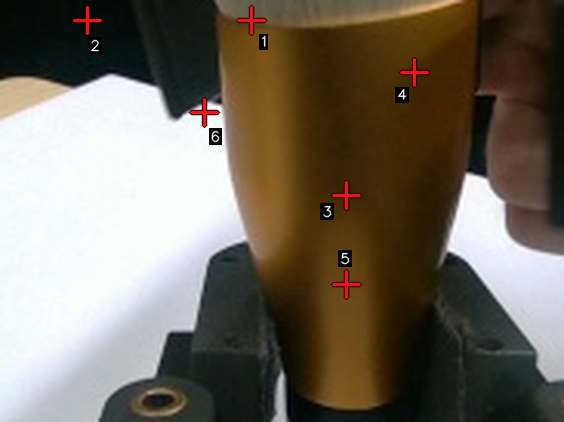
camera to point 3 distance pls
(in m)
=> 0.070 m
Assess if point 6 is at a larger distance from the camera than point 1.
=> Yes
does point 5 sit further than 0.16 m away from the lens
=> No
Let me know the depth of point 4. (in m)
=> 0.063 m
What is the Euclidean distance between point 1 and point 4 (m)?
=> 0.016 m
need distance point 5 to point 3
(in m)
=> 0.013 m
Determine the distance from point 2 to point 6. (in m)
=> 1.001 m
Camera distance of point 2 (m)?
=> 1.420 m
